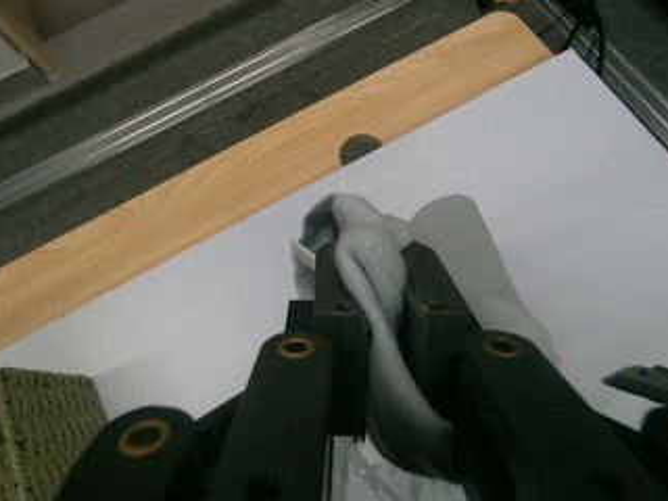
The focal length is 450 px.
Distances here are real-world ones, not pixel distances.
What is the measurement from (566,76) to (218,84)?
0.981 metres

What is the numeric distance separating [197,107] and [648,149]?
1066 mm

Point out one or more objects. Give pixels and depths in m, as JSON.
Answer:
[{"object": "wooden strip", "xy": [195, 209], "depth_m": 0.484}, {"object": "cloth", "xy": [372, 276], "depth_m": 0.092}]

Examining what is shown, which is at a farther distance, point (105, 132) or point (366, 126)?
point (105, 132)

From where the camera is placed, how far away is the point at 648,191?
425 millimetres

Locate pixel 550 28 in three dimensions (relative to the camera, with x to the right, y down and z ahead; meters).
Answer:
(0.593, -0.612, 1.253)

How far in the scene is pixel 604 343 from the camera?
1.274ft

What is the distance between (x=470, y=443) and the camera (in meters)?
0.069

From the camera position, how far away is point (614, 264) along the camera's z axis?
16.04 inches

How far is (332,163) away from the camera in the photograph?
0.486 metres

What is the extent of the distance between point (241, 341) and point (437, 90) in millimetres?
339

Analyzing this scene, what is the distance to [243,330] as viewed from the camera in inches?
16.54

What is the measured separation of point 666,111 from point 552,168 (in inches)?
35.99

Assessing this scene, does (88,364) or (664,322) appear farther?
(88,364)

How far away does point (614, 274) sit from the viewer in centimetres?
40.5

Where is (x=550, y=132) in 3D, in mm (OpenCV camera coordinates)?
(213, -117, 451)

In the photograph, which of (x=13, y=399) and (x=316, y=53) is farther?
(x=316, y=53)

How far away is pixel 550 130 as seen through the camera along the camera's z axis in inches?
17.81
